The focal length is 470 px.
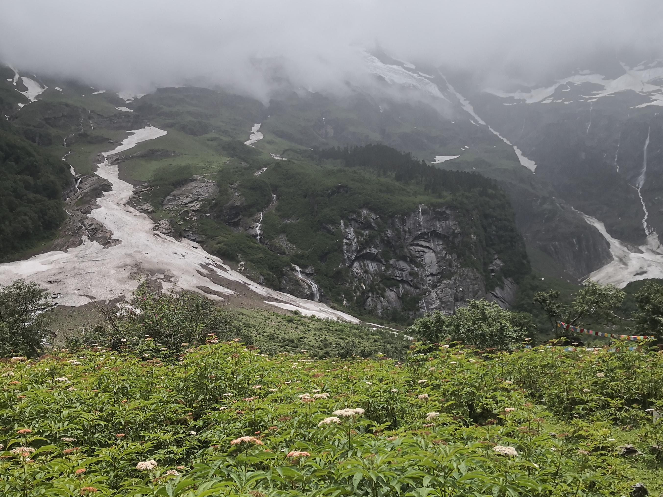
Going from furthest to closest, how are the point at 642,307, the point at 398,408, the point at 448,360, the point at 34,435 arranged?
1. the point at 642,307
2. the point at 448,360
3. the point at 398,408
4. the point at 34,435

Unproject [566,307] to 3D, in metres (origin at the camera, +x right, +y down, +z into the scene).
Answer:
(26.38, 6.78, 52.12)

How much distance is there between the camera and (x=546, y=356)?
14.5 meters

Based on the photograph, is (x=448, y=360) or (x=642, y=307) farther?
(x=642, y=307)

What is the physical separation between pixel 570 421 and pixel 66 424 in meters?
11.1

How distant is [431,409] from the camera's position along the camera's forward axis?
10024mm

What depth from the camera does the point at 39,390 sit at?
979cm

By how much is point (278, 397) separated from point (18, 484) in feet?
16.2

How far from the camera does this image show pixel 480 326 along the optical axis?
3666 cm

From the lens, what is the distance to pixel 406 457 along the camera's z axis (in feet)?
15.1

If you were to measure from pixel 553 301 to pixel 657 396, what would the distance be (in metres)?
39.5

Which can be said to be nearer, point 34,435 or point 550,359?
point 34,435

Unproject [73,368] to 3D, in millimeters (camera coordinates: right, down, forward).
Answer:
(-7037, 3324, 12676)

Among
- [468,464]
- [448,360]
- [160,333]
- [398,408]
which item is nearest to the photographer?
[468,464]

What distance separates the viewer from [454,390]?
1109 centimetres

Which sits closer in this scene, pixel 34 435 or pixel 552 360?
pixel 34 435

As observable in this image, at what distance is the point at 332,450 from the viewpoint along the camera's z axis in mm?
5436

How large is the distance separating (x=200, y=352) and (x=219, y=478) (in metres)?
8.31

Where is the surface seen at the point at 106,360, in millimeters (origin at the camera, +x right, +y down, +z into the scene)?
(-6876, 3468, 14233)

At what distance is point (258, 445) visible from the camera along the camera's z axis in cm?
673

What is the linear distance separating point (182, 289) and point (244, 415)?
54.7 m

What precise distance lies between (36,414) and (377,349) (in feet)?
127

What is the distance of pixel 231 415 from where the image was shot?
8658mm
